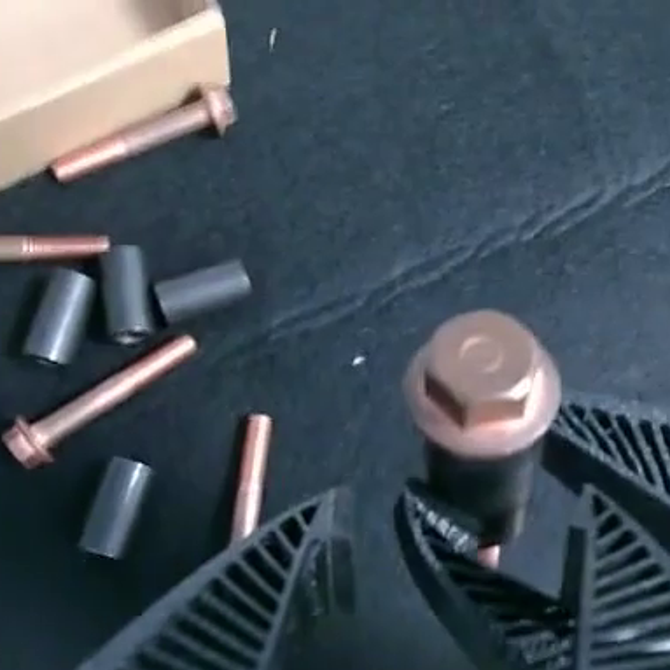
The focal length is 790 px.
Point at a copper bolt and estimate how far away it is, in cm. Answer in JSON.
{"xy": [214, 112], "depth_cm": 30.7}
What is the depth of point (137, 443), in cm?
29.6
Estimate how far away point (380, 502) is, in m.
0.305
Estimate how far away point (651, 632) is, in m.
0.097
